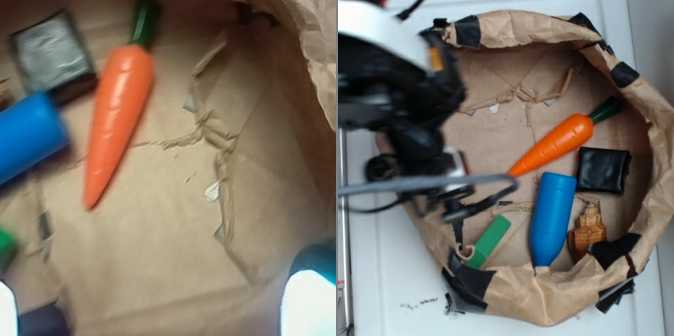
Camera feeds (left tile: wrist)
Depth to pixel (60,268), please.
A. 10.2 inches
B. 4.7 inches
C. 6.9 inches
C.
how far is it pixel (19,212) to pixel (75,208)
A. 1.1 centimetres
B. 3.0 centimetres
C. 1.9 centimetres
B.
